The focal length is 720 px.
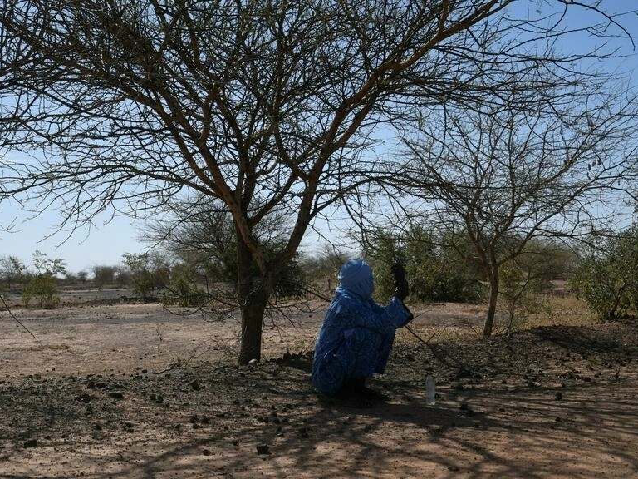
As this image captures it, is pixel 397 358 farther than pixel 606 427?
Yes

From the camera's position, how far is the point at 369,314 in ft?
18.6

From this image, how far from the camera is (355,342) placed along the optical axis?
5607 millimetres

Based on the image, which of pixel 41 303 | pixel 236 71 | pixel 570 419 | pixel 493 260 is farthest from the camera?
pixel 41 303

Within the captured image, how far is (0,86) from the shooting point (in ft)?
14.6

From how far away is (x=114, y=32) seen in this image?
16.5 feet

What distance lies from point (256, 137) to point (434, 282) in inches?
448

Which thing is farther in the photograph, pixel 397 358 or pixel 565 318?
pixel 565 318

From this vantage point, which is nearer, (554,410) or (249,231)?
(554,410)

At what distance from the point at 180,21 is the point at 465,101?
2.96 meters

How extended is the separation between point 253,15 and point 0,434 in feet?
11.6

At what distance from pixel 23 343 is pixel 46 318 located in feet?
25.2

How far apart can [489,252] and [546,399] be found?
5.03m

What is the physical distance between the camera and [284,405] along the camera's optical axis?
5.81 metres

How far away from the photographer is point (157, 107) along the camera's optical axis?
21.7 feet

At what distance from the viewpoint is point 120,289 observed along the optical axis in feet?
182

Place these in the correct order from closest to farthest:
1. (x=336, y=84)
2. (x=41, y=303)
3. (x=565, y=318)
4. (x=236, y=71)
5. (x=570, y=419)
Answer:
(x=570, y=419), (x=236, y=71), (x=336, y=84), (x=565, y=318), (x=41, y=303)

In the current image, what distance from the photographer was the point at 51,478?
12.7 ft

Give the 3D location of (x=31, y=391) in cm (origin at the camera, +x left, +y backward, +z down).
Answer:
(257, -635, 136)

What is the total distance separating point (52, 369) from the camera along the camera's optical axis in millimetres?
11102

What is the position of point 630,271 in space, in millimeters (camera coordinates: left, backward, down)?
(-5315, -12576, 547)

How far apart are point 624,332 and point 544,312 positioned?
5.58 meters

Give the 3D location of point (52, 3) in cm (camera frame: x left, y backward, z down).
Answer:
(172, -460, -152)
